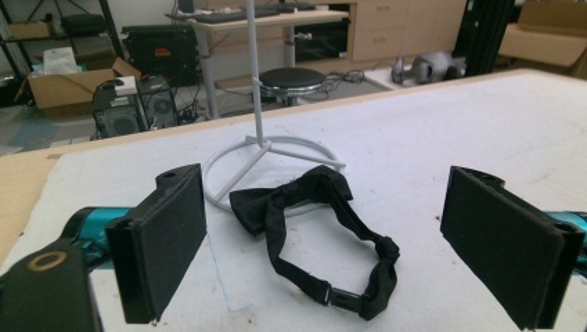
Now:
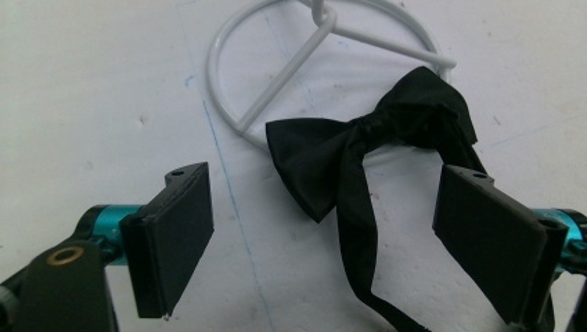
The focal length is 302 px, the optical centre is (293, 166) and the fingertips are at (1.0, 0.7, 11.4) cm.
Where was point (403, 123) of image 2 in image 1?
[306, 188]
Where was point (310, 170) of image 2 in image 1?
[252, 211]
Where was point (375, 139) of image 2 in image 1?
[291, 196]
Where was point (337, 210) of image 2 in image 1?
[264, 227]
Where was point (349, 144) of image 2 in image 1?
[271, 196]
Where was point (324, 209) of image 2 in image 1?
[258, 228]
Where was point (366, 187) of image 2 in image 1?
[282, 216]
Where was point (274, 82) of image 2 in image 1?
[236, 175]
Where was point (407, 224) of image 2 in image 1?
[314, 243]
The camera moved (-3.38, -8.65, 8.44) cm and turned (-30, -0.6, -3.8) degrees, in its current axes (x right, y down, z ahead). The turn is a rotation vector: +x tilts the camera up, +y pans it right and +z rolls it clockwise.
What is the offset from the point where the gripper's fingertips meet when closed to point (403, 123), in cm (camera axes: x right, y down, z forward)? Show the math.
Same point in image 1: (306, 188)
Lens distortion: small
Without the rotation = (306, 188) rotated by (30, 0.6, 3.8) degrees = (315, 21)
Disparity in y = 21 - 123 = -102 px
Pixels from centre = 21 - 166 = -145 px
Depth = (focal length · move down - pixels from centre · move ahead) / disparity = (302 · (-8.65) - (-145) · 8.44) / (-102) = (-2612.3 - (-1223.8)) / (-102) = -1388.5 / (-102) = 13.6 cm
Right of the camera = (x - centre x) · depth / focal length = (403 - 293) · 13.6 / 302 = 5.0 cm
Down from the camera = (y - centre y) · depth / focal length = (123 - 166) · 13.6 / 302 = -1.9 cm
From the fingertips = (right, down, depth) - fingertips = (5.0, -1.9, 13.6) - (1.0, 0.7, 11.4) = (4.0, -2.6, 2.2) cm
Between the fingers? no
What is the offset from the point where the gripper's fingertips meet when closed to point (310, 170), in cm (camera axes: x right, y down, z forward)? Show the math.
Same point in image 1: (252, 211)
Lens distortion: small
Without the rotation = (252, 211) rotated by (30, 0.6, 3.8) degrees = (255, 44)
Disparity in y = 44 - 170 = -126 px
Pixels from centre = 44 - 166 = -122 px
Depth = (focal length · move down - pixels from centre · move ahead) / disparity = (302 · (-8.65) - (-122) · 8.44) / (-126) = (-2612.3 - (-1029.68)) / (-126) = -1582.62 / (-126) = 12.6 cm
Right of the camera = (x - centre x) · depth / focal length = (310 - 293) · 12.6 / 302 = 0.7 cm
Down from the camera = (y - centre y) · depth / focal length = (170 - 166) · 12.6 / 302 = 0.2 cm
From the fingertips = (right, down, depth) - fingertips = (0.7, 0.2, 12.6) - (1.0, 0.7, 11.4) = (-0.3, -0.5, 1.2) cm
Between the fingers? maybe
